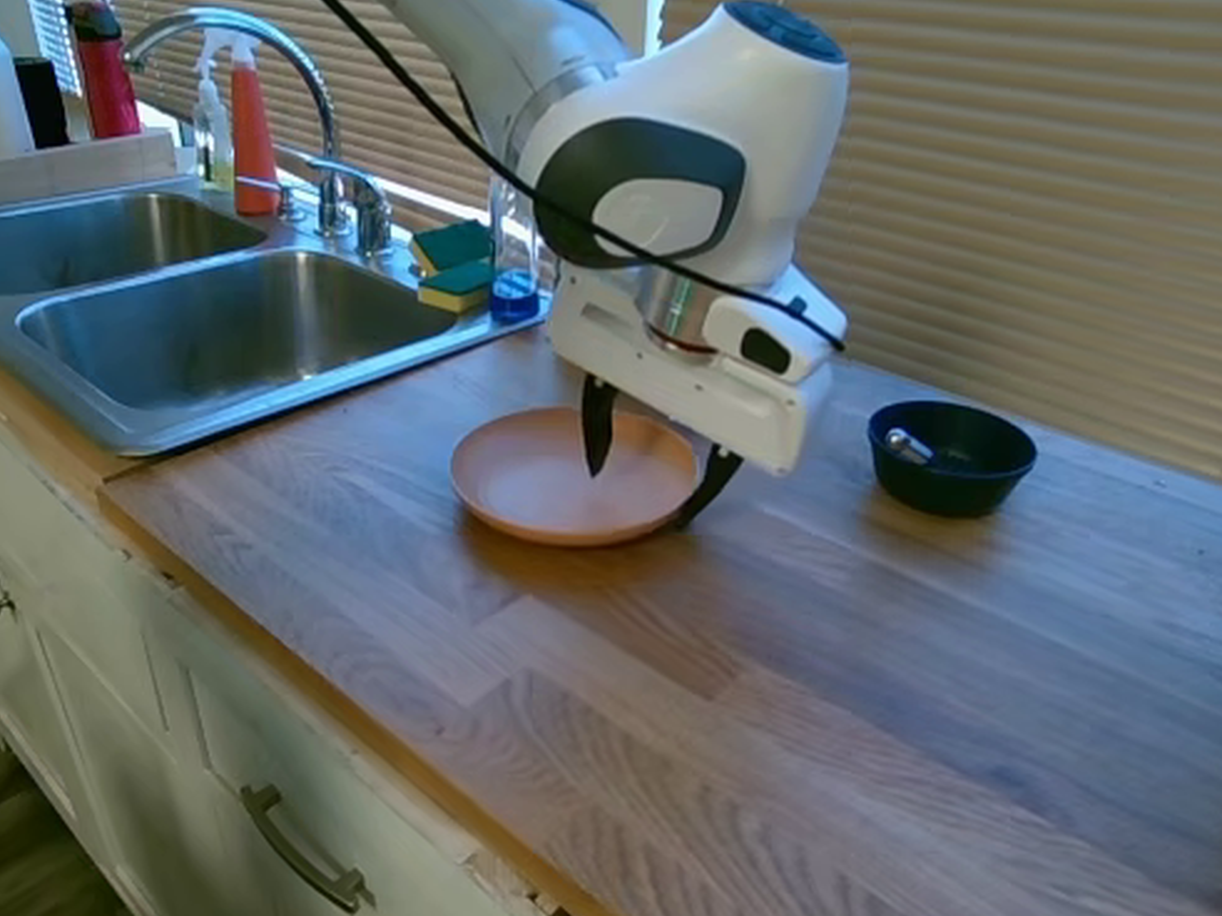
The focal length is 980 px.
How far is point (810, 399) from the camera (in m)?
0.57
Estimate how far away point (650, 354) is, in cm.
63.4
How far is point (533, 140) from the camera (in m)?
0.48
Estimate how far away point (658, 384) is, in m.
0.64
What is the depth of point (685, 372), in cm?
62.5
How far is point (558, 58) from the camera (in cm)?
49.9
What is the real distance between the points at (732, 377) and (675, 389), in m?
0.04
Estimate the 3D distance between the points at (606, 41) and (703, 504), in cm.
30.9
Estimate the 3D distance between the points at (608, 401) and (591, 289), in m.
0.09
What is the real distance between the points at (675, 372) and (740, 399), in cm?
4.6
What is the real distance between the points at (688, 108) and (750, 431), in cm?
21.7
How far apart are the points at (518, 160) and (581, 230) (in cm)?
5.2
